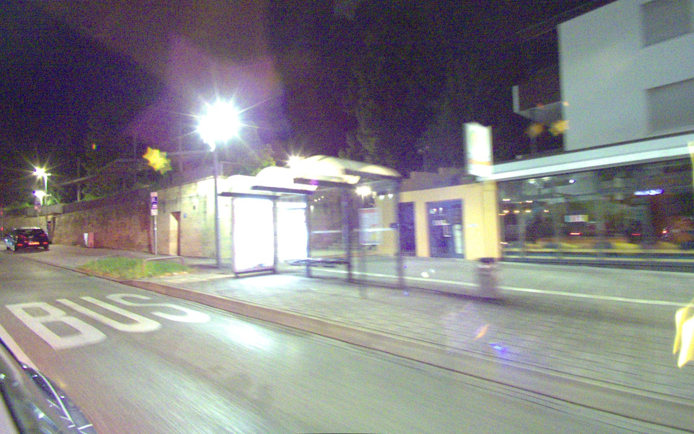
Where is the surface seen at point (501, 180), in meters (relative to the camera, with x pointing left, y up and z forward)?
(-5.58, 1.20, 12.57)

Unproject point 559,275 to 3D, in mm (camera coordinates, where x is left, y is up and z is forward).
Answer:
(-5498, -1473, 9092)

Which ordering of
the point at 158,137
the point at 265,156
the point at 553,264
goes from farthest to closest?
the point at 158,137
the point at 265,156
the point at 553,264

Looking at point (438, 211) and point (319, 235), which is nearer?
point (438, 211)

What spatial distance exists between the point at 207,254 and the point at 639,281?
14.9m

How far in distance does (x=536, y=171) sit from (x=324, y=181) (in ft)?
23.1

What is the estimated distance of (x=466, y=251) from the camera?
13133 millimetres

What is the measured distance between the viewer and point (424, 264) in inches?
472

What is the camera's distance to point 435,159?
22381mm

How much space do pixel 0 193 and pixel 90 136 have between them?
21380 millimetres

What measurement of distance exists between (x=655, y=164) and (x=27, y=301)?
1530 cm

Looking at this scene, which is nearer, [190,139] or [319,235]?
[319,235]

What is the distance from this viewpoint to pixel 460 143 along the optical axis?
2083 centimetres

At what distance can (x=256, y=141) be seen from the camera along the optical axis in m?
27.8

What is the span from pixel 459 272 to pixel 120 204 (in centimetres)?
2361

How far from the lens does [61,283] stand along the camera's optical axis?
10.3 meters

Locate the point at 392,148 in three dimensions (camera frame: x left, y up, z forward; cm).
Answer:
(-373, 485, 2657)

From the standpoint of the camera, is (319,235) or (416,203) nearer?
(416,203)

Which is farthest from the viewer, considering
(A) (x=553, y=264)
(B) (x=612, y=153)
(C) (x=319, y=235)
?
(C) (x=319, y=235)

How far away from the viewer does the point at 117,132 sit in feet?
161

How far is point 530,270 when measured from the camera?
10.1 m

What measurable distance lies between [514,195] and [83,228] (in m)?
28.5

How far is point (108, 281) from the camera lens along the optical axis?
35.3 ft
